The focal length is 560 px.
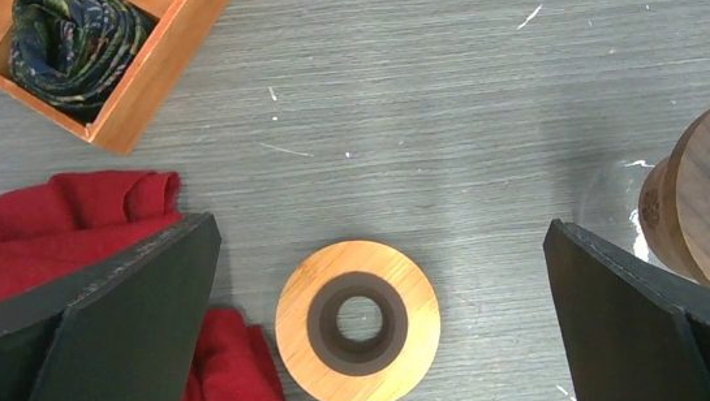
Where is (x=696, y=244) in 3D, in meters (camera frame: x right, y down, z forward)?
(0.138, 0.018, 0.220)

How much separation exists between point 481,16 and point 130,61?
233mm

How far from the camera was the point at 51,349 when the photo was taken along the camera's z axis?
81mm

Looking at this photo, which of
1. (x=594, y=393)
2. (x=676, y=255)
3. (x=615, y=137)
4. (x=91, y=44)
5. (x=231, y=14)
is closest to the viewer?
(x=594, y=393)

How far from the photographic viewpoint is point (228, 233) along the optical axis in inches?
14.97

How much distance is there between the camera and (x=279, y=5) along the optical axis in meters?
0.394

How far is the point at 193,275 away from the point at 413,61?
0.931ft

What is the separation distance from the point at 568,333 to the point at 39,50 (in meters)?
0.335

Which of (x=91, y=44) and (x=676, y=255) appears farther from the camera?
(x=91, y=44)

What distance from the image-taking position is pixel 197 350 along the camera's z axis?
35.4 centimetres

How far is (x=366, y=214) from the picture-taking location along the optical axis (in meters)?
0.375

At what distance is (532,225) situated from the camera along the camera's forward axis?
0.367 metres

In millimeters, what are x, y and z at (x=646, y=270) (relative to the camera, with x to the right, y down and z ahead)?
(54, 13, 103)

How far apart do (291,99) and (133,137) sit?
0.353 ft

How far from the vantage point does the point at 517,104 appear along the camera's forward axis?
1.230ft

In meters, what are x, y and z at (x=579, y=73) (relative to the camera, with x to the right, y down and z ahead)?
(0.155, -0.087, 0.374)

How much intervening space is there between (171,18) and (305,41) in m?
0.090

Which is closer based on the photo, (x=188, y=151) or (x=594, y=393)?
(x=594, y=393)

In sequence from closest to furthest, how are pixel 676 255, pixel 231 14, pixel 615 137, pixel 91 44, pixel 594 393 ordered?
pixel 594 393, pixel 676 255, pixel 91 44, pixel 615 137, pixel 231 14

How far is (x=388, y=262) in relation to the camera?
0.347 metres

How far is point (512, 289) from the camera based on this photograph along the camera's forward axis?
36.4 centimetres

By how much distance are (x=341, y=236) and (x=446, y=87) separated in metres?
0.123
